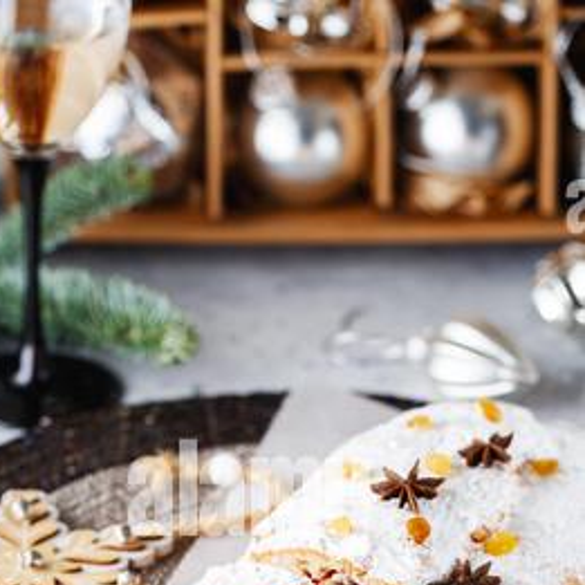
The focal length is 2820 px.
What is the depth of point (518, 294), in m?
1.46
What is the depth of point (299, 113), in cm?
142.7
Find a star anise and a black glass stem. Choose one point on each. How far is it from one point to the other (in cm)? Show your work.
Star anise: pixel (406, 487), depth ~ 109.3 cm
Black glass stem: pixel (34, 366), depth ~ 133.0 cm
Offset across the image ~ 17.3 cm
Depth offset = 133.0 - 109.3 = 23.7 cm
Distance = sqrt(offset across the image**2 + depth offset**2) = sqrt(17.3**2 + 23.7**2) = 29.3 cm
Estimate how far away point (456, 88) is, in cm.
142.8
